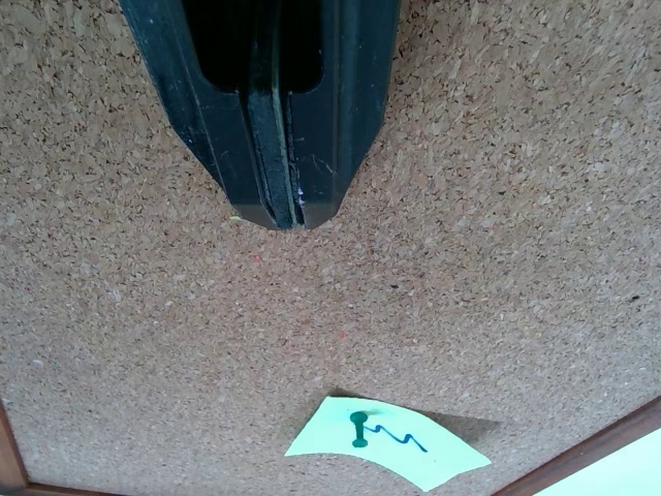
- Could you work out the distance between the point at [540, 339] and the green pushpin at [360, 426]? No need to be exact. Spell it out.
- eight centimetres
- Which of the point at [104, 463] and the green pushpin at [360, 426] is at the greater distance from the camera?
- the point at [104, 463]
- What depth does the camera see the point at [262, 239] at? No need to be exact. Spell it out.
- twelve centimetres
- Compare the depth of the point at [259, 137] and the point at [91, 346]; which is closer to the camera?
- the point at [259, 137]
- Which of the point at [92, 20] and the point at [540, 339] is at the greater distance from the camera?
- the point at [540, 339]
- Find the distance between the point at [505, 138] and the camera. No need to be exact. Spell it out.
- ten centimetres
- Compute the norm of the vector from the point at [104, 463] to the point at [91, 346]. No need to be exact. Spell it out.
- eleven centimetres
